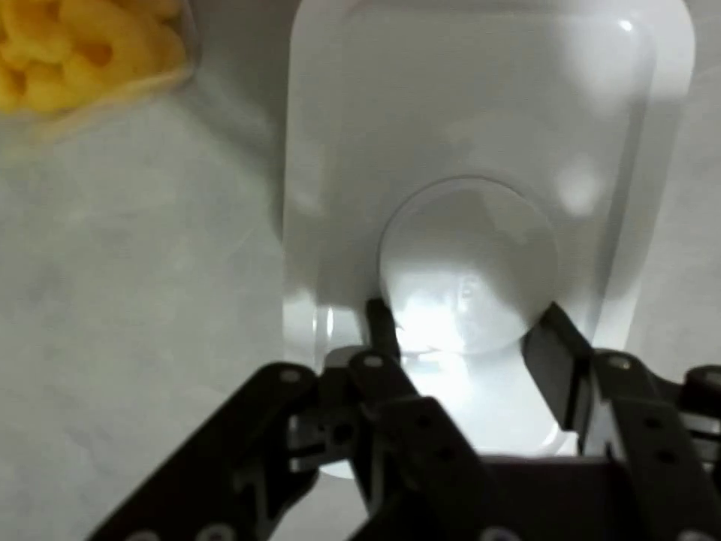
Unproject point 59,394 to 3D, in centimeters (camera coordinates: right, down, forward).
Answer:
(-17.6, 7.3, 32.6)

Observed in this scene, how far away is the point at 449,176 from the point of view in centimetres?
18.2

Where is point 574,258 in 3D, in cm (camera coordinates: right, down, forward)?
(7.4, -0.4, 18.9)

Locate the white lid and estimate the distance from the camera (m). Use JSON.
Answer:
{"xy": [478, 97], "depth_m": 0.172}

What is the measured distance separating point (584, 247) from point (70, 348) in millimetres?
272

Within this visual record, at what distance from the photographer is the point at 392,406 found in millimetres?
101

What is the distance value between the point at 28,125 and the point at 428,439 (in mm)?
248

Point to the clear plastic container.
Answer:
(111, 94)

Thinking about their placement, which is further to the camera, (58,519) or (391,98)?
(58,519)

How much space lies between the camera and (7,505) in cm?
37.6

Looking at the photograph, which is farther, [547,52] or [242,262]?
[242,262]

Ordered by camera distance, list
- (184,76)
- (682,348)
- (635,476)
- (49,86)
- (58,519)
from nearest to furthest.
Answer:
(635,476) → (49,86) → (184,76) → (682,348) → (58,519)

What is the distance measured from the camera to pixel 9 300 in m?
0.30

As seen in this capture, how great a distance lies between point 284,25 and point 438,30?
82 mm

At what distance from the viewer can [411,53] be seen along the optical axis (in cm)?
16.8

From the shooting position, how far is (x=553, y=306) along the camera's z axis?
0.16m

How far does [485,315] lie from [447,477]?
0.341 ft

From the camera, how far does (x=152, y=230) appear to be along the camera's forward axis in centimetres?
27.2

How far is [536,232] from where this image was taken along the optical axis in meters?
0.17
